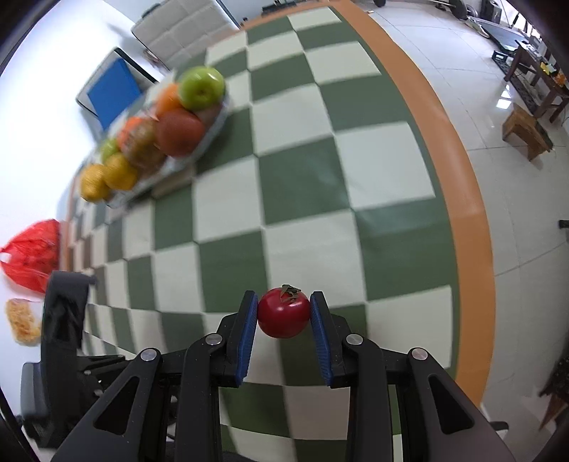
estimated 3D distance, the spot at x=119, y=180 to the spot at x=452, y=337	16.5 in
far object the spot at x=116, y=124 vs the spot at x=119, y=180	The spot at x=116, y=124
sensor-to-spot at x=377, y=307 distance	6.3 in
